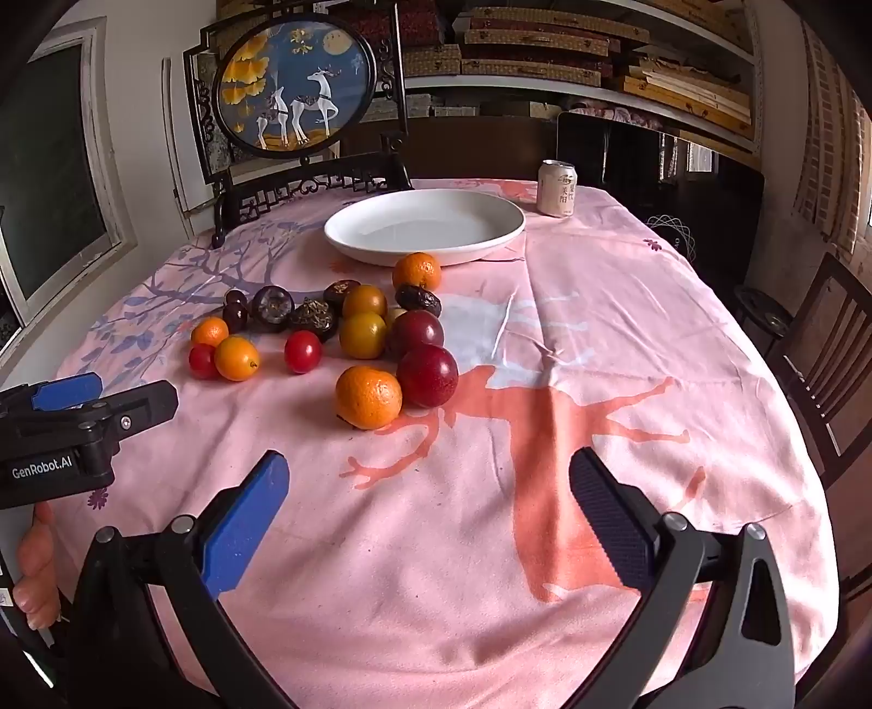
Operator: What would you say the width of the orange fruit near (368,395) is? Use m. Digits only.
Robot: 0.039
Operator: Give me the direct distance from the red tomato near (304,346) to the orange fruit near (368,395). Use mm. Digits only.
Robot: 82
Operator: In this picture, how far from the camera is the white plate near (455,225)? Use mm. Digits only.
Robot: 437
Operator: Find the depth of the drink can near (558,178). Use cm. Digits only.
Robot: 44.2
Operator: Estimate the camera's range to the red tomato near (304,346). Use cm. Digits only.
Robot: 23.3
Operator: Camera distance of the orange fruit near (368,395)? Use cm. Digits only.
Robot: 18.3
